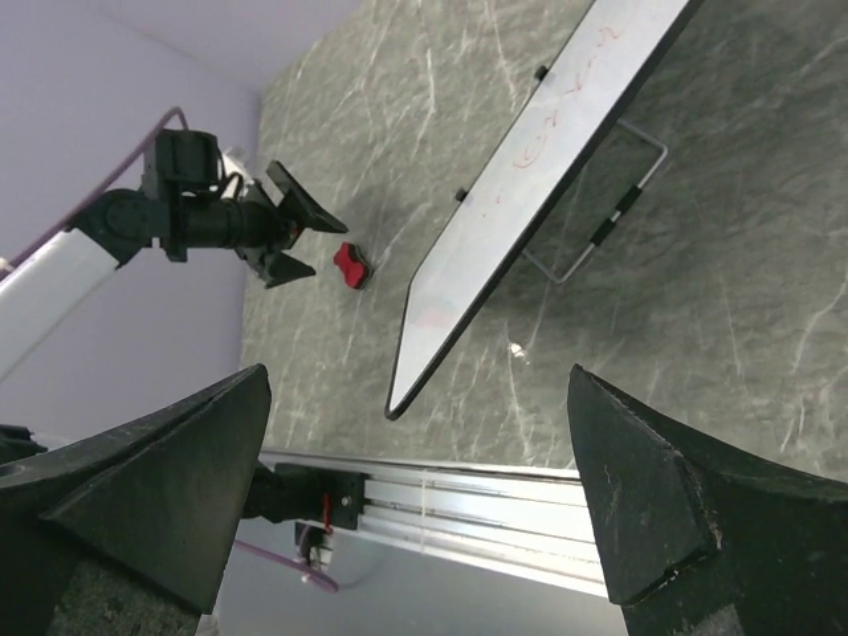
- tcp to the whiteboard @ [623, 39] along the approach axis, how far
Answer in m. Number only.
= 0.257
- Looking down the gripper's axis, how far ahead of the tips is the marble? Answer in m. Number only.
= 0.189
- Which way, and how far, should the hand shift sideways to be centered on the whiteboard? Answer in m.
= right 0.120
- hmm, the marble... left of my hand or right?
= right
